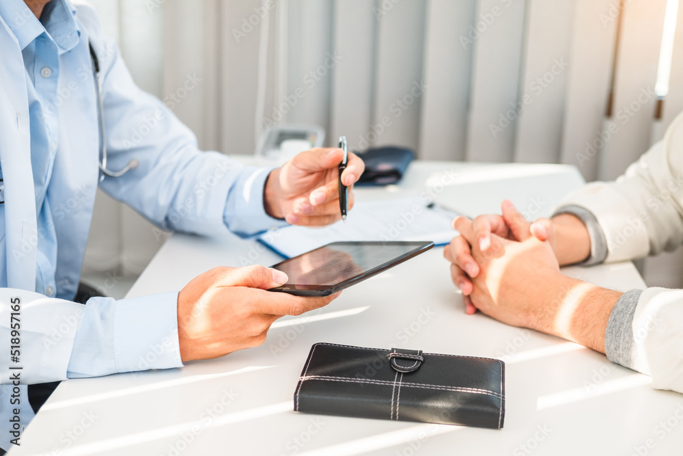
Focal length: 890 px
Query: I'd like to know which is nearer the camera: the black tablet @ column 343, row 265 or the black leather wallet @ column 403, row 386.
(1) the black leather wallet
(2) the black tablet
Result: 1
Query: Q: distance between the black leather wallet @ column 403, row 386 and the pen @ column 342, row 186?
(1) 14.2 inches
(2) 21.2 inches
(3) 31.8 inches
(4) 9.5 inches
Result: 1
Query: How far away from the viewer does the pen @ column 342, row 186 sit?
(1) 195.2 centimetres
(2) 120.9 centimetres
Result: 2
